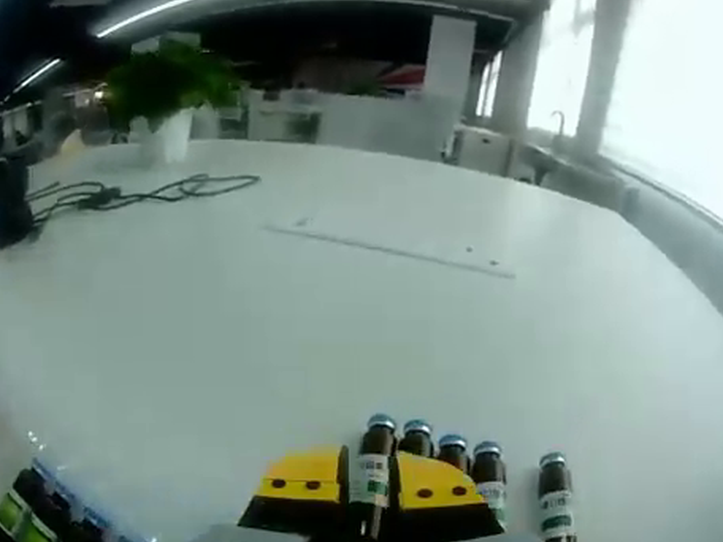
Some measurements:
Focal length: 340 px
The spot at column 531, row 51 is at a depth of 3.070 m.
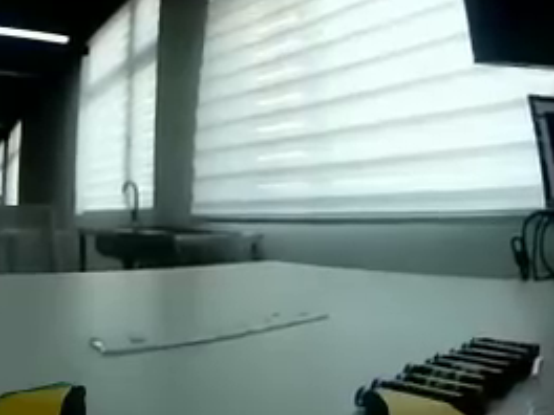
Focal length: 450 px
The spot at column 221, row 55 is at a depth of 2.266 m.
